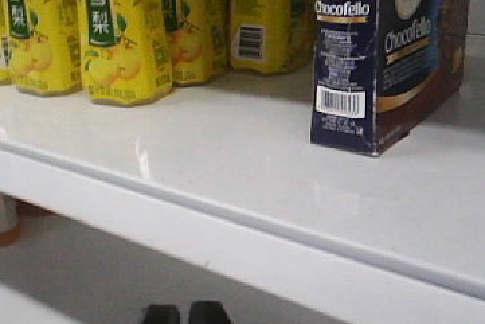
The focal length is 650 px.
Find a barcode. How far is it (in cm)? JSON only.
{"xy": [333, 101], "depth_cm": 37.4}
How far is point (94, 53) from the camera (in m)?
0.48
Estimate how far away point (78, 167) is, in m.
0.40
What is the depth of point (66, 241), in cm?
91.5
